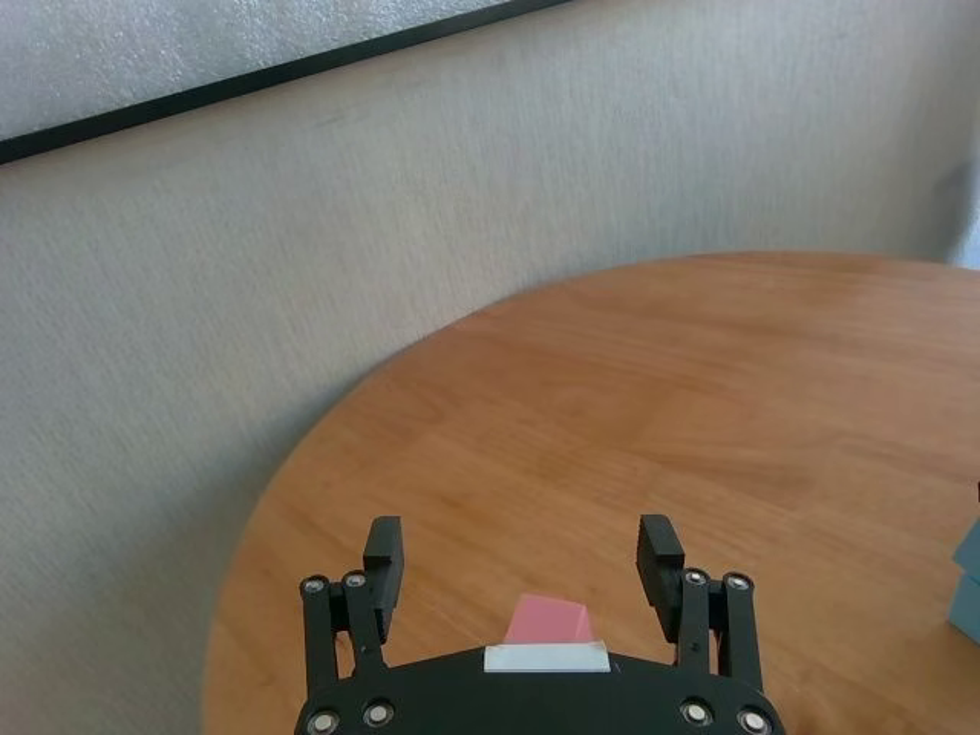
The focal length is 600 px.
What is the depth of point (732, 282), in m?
0.525
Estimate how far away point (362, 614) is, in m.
0.131
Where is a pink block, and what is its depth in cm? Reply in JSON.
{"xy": [548, 620], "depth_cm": 25.6}
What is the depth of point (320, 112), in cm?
44.9
